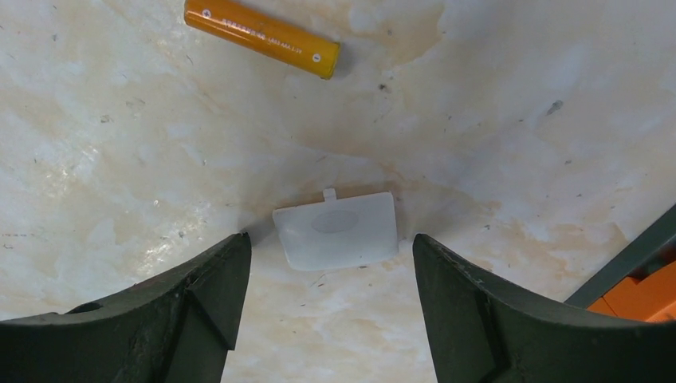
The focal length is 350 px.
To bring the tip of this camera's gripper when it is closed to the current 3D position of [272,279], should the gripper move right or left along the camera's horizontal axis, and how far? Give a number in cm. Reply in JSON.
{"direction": "left", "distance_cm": 2.8}

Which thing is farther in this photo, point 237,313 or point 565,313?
point 237,313

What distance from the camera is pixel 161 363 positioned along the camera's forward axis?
0.075m

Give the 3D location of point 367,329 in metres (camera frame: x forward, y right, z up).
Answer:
(0.193, 0.016, -0.076)

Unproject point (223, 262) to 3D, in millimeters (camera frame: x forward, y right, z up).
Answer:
(114, -38, -23)

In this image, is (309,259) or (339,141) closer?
(339,141)

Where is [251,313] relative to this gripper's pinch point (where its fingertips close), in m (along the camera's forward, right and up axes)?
(0.033, -0.042, -0.043)

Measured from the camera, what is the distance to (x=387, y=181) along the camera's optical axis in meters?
0.135

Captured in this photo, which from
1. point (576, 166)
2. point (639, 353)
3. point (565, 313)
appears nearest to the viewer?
point (639, 353)

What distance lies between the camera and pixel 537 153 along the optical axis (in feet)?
0.421

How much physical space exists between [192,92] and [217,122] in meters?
0.012

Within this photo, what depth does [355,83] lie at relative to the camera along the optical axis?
0.367 feet

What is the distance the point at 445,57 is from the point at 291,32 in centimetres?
4.8

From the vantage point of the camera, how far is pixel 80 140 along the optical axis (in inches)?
4.82

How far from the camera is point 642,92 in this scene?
0.377ft

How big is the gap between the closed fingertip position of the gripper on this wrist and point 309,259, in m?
0.013

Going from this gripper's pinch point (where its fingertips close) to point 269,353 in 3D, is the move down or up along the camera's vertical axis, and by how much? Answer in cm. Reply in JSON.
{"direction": "down", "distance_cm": 7.5}

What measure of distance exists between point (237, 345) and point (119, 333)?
156 mm

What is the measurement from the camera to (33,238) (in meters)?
0.149

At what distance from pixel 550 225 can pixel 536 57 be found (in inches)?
3.02

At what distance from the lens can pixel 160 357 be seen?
0.245ft

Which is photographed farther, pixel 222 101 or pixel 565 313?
pixel 222 101

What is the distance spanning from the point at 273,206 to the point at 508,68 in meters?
0.098

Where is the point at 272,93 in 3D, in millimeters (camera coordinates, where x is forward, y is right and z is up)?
(114, -22, 33)

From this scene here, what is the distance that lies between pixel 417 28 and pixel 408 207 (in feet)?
0.225

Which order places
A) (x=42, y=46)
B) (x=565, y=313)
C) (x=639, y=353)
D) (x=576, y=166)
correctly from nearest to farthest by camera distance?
(x=639, y=353) < (x=565, y=313) < (x=42, y=46) < (x=576, y=166)

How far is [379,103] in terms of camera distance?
116mm
